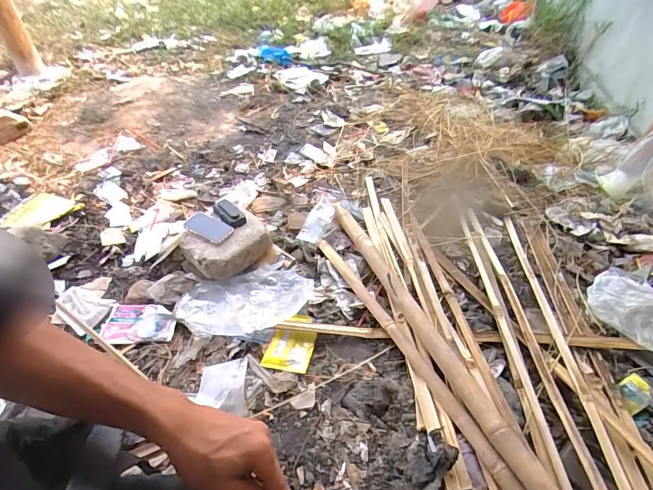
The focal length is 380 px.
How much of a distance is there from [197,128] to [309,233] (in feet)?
2.43

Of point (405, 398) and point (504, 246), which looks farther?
point (504, 246)

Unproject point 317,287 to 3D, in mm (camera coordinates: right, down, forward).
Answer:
(-24, 111, 984)

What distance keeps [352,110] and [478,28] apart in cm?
116.5

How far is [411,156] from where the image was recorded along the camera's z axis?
1328mm

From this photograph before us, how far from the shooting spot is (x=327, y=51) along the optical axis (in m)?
1.97

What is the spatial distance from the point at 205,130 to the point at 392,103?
2.573 ft

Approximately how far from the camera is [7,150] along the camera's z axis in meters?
1.33

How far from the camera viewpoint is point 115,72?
5.680ft

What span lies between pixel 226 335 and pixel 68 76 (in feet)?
5.11

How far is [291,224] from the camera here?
1.12 metres

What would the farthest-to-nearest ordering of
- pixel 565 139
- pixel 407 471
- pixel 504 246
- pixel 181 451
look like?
pixel 565 139 → pixel 504 246 → pixel 407 471 → pixel 181 451

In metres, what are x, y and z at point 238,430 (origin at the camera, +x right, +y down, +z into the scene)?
(-0.086, 0.181, 0.368)

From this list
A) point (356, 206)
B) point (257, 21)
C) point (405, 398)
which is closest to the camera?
point (405, 398)

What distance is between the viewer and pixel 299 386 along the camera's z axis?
781 mm

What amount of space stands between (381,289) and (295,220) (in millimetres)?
350

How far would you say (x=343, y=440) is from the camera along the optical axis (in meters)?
0.71

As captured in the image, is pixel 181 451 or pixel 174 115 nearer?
pixel 181 451

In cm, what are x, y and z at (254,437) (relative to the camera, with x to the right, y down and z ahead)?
(-6.9, 18.6, 36.5)

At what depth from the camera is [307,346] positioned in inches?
33.68

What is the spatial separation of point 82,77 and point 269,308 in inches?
59.88

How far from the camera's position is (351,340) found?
2.810ft

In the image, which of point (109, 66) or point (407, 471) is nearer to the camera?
point (407, 471)
